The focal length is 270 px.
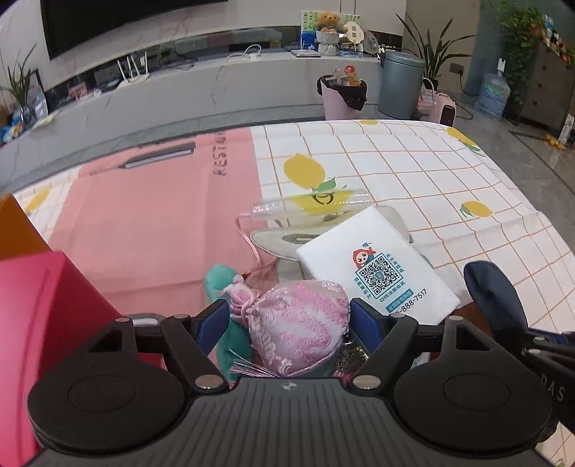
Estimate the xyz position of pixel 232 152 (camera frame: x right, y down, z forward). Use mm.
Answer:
(-70, -106, 315)

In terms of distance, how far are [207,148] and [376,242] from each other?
254mm

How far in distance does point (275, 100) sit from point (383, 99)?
2.082 ft

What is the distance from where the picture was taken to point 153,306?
18.6 centimetres

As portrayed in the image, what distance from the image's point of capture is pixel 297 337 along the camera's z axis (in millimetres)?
114

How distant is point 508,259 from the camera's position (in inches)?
8.23

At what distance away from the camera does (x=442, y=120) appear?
1118mm

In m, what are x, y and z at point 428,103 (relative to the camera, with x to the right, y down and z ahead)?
(0.845, -0.815, 1.311)

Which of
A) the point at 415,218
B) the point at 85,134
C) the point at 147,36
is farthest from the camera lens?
the point at 85,134

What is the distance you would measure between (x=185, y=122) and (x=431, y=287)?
1509 mm

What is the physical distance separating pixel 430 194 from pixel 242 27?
1567 mm

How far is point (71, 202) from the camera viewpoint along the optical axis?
271 millimetres

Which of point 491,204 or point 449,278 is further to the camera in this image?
point 491,204

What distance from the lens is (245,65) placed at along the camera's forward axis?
3.890ft

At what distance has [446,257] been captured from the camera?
0.214 metres

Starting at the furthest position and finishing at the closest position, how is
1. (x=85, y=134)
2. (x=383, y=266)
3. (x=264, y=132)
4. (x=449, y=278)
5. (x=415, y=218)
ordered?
(x=85, y=134)
(x=264, y=132)
(x=415, y=218)
(x=449, y=278)
(x=383, y=266)

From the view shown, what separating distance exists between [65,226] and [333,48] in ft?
5.241

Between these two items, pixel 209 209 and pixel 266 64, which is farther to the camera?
pixel 266 64

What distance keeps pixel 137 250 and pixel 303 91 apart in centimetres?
143.2

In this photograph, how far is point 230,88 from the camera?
4.159ft

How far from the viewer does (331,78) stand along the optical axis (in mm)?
1100

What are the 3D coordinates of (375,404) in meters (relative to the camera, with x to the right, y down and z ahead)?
(0.020, 0.037, 0.050)
